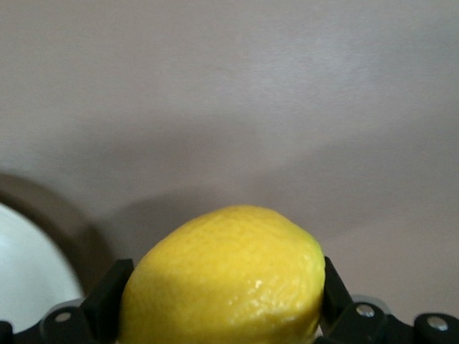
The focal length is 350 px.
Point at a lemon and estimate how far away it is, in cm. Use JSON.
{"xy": [233, 283], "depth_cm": 11.5}
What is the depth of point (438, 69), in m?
0.247
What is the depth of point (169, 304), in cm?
11.4
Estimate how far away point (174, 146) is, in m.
0.239
